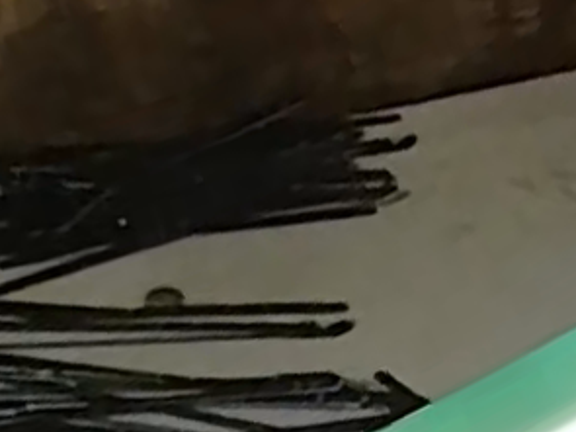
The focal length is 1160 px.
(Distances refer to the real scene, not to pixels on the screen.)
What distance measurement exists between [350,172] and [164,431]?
0.18 m

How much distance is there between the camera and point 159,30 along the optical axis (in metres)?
0.58

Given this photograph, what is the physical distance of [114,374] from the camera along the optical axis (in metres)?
0.47

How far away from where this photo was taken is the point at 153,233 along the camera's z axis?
0.54 metres

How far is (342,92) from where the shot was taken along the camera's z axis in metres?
0.63

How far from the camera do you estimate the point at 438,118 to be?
62.7 centimetres

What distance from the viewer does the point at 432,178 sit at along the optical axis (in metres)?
0.57

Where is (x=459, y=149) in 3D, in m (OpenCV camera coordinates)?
(0.088, -0.034, 0.592)

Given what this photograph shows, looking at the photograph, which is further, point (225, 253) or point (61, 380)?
point (225, 253)

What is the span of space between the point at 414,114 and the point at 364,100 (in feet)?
0.10

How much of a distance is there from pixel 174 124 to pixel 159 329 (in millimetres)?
145

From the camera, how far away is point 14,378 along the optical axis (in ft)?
1.55

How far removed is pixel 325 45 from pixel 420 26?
0.06m

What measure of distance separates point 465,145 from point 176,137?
150mm

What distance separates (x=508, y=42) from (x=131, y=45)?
0.22 metres

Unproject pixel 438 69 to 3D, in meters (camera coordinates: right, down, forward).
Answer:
(0.084, -0.082, 0.649)

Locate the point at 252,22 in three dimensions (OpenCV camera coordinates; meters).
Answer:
(-0.018, -0.098, 0.589)

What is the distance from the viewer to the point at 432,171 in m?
0.58

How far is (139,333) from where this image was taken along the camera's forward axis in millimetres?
494
